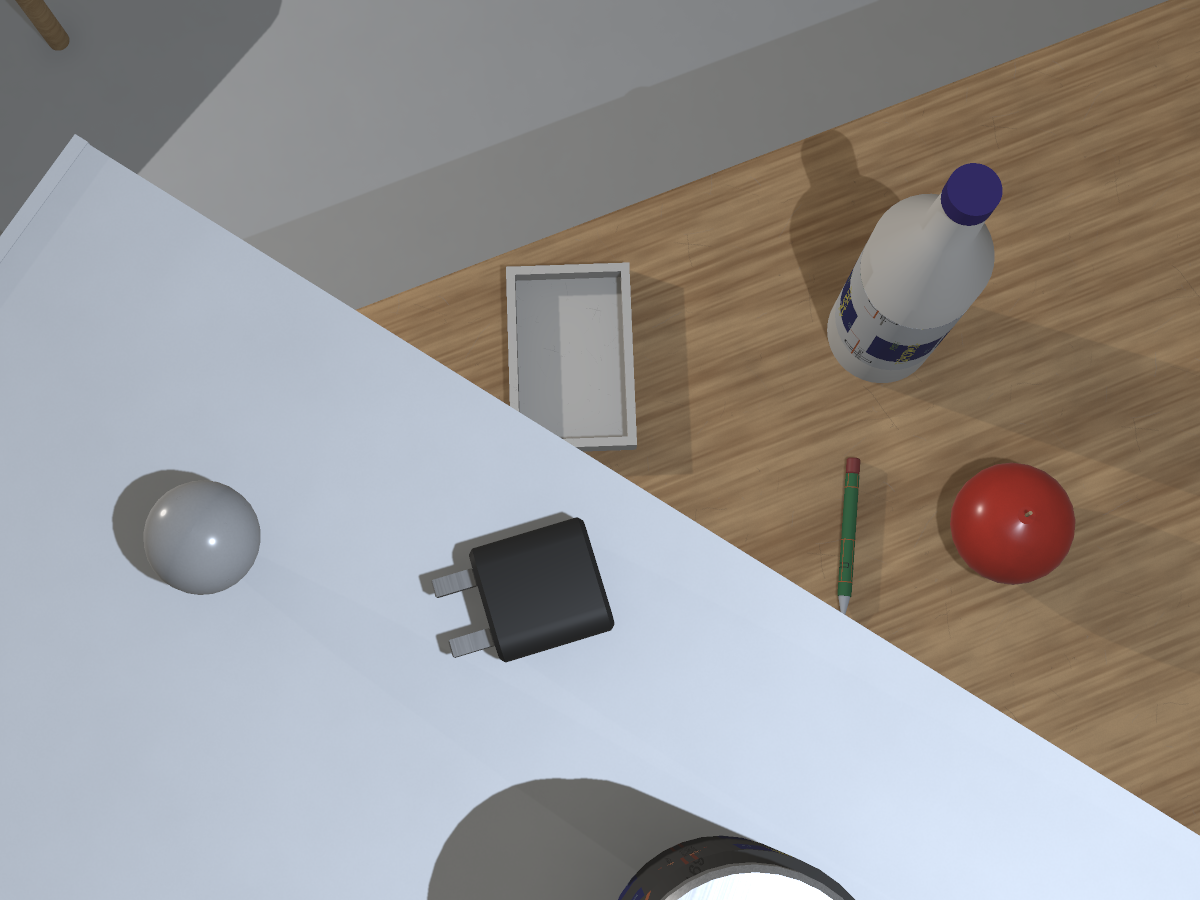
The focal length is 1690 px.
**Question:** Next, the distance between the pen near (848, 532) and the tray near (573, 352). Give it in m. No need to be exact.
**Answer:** 0.23m

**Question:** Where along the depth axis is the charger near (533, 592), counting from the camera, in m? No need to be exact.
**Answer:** 0.59m

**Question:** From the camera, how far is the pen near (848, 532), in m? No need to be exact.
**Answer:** 1.17m

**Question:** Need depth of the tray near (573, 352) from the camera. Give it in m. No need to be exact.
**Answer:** 1.20m

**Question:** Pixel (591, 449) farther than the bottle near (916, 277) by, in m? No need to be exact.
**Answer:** 0.19m

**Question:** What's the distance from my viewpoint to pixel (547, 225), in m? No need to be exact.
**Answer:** 2.15m

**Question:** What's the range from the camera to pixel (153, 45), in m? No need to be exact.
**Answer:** 2.20m

